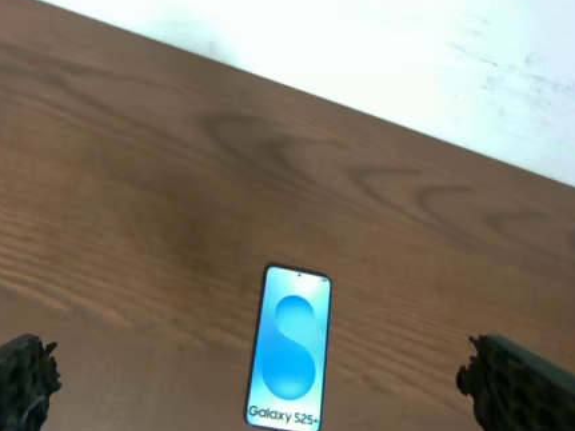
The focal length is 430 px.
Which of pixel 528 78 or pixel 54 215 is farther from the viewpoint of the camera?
pixel 528 78

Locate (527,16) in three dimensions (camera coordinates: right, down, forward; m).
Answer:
(0.245, -0.204, 0.455)

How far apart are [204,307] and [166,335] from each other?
0.154 feet

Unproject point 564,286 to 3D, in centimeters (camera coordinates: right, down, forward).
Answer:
(36.4, 9.3, 59.8)

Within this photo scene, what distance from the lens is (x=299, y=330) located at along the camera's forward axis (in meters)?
0.45

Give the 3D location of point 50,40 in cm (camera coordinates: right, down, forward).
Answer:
(-29.1, -21.4, 50.3)

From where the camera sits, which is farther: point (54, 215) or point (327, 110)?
point (327, 110)

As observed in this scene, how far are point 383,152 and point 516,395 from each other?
533 millimetres

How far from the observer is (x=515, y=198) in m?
0.63

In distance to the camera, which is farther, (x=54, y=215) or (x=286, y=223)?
(x=286, y=223)

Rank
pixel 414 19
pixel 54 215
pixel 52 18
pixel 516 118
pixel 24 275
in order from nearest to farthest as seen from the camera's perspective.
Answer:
pixel 24 275 < pixel 54 215 < pixel 414 19 < pixel 52 18 < pixel 516 118

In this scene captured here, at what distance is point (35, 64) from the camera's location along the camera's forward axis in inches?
19.08

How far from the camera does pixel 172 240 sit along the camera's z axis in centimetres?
45.6

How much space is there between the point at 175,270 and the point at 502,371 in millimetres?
394

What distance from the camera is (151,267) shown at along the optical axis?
438 mm

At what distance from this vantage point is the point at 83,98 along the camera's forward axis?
0.49m

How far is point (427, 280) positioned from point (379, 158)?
0.17 m

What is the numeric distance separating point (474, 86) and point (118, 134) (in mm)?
432

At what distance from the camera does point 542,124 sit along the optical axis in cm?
58.2

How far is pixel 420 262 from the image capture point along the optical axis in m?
0.54

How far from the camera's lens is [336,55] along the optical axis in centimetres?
53.4

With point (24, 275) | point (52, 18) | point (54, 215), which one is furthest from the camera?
point (52, 18)

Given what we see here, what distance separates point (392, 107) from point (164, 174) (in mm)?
319
